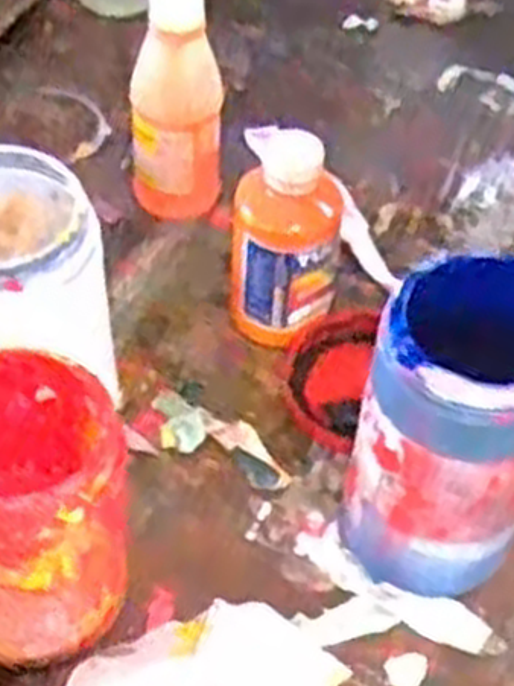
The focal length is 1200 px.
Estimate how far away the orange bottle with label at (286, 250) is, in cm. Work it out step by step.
Endpoints: (295, 128), (275, 348)
Physical size ≈ 12.7 cm
Size in pixels = √((295 − 275)² + (348 − 128)²) = 221 px
Depth = focal length × physical size ÷ size in pixels = 1200 × 12.7 ÷ 221 = 69.0 cm
